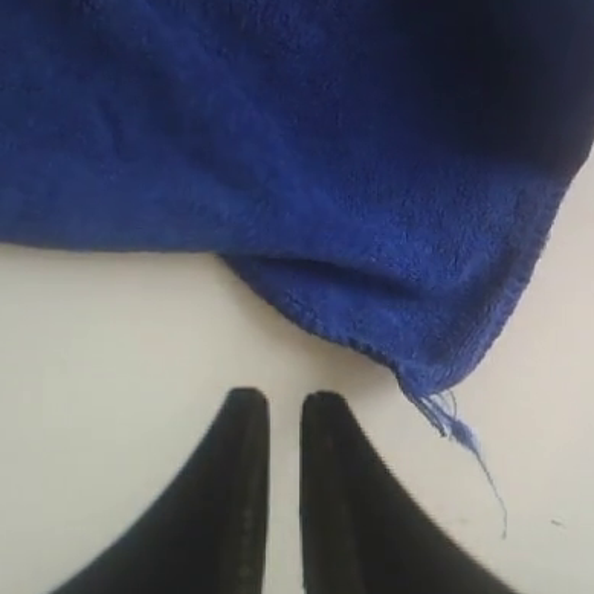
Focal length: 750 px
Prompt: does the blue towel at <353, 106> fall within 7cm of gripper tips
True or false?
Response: False.

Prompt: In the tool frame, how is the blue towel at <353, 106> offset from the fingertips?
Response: 2.4cm right, then 3.0cm up, then 14.2cm forward.

